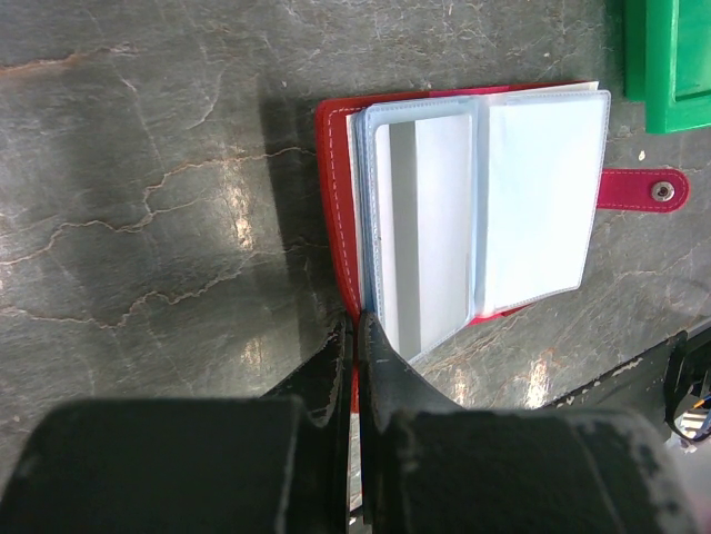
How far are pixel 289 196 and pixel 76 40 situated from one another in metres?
0.07

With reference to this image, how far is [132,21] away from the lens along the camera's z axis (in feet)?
0.36

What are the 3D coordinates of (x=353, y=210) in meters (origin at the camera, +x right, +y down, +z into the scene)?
(-0.003, -0.018, 0.136)

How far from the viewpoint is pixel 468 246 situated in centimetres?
17.8

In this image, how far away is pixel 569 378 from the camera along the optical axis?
281 mm

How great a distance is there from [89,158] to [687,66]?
0.25 m

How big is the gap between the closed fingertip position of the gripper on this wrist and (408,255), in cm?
3.1

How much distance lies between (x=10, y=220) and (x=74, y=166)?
0.065 ft

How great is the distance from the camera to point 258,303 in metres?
0.15

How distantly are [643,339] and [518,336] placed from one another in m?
0.16

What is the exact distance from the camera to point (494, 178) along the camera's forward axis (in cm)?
17.5

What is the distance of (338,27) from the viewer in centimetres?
13.8

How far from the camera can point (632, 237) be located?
280mm

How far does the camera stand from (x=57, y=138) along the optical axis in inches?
4.17

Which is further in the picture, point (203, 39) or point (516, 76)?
point (516, 76)

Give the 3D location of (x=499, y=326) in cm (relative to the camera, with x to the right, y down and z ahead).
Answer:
(7.1, 3.0, 22.5)

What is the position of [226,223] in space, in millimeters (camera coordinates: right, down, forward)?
(-42, -14, 134)

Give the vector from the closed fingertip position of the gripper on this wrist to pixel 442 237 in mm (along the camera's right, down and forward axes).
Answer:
(32, -31, 15)

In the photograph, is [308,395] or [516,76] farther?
[516,76]

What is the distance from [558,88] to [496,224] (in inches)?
2.64

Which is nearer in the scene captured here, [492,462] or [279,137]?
[492,462]

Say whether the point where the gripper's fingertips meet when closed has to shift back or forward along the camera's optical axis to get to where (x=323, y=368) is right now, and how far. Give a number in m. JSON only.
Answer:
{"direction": "back", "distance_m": 0.053}

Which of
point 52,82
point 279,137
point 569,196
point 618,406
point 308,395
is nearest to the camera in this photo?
point 308,395

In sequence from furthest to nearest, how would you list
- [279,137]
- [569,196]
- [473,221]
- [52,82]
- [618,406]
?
[618,406]
[569,196]
[473,221]
[279,137]
[52,82]

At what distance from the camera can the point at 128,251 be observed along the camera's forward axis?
12.1 cm

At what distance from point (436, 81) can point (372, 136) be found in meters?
0.05

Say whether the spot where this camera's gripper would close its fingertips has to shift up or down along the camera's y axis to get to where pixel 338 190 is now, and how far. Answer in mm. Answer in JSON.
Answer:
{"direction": "up", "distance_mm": 43}
